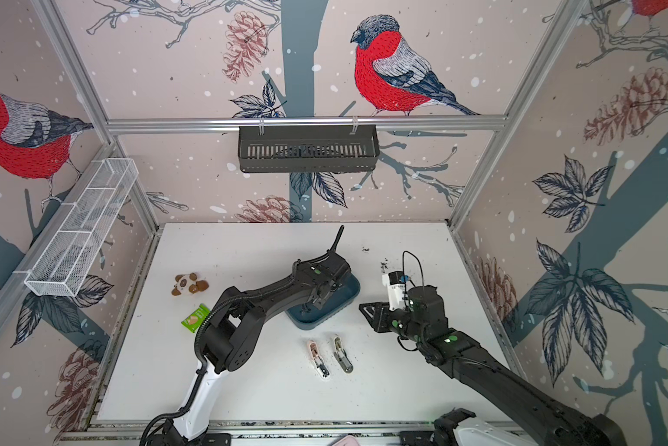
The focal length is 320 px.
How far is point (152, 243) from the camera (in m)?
1.247
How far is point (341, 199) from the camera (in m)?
1.210
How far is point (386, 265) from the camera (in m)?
1.105
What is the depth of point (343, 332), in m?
0.964
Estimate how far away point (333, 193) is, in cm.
118.9
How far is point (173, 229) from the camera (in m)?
1.238
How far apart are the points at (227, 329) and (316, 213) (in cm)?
77.1
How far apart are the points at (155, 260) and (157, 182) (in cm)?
28.0
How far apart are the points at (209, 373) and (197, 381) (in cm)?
3.1
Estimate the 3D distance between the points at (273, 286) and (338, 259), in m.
0.226
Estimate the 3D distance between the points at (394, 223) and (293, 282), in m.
0.763
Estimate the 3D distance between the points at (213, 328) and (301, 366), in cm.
39.8
